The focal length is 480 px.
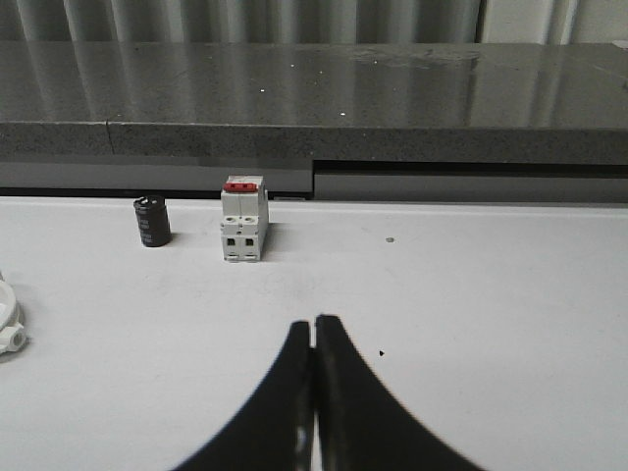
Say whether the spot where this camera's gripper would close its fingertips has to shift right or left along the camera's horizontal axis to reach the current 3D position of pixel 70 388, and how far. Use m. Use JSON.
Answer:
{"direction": "left", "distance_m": 0.167}

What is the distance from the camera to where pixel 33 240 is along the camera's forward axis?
19.92 inches

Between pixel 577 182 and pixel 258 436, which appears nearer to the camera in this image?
pixel 258 436

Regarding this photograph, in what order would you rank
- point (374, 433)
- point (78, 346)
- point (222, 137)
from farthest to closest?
1. point (222, 137)
2. point (78, 346)
3. point (374, 433)

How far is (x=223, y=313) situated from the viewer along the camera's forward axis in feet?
1.314

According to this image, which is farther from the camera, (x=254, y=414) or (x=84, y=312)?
(x=84, y=312)

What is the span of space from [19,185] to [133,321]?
333 mm

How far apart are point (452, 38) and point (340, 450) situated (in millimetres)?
1128

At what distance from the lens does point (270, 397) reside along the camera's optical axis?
0.260 ft

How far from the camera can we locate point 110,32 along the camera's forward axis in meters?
1.098

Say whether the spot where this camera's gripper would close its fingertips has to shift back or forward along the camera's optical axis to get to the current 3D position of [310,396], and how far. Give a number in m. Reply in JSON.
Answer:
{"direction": "back", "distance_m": 0.032}

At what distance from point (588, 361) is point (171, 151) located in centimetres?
45.1

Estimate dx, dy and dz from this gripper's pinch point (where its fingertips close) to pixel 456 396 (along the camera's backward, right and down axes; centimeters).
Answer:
(-20.7, 9.4, 8.3)

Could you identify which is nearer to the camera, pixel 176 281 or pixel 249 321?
pixel 249 321

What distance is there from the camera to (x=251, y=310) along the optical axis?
0.403m

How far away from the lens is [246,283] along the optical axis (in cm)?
43.8

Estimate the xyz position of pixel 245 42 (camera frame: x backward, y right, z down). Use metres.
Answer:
(-1.081, -0.145, -0.404)

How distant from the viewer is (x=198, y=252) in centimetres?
48.4

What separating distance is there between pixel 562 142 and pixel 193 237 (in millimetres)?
409

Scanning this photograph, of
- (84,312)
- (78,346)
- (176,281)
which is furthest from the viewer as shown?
(176,281)

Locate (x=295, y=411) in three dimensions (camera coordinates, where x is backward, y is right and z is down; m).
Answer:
(-0.075, -0.002, 0.029)

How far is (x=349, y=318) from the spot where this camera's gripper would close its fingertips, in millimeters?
281

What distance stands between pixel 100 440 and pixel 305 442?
0.279 m

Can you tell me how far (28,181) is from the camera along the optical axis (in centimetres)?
60.3

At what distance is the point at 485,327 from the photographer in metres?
0.384

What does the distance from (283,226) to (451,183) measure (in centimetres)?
20.9

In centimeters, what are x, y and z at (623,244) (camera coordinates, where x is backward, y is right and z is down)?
(-49.4, 31.7, 2.1)
